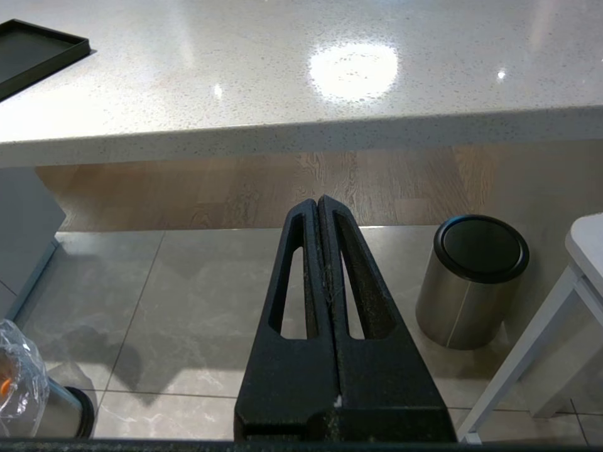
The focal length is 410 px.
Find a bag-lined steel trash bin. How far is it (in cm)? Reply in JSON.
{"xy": [480, 253], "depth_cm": 91.0}
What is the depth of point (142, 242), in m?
1.457
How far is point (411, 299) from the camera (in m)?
1.183
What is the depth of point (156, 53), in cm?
56.7
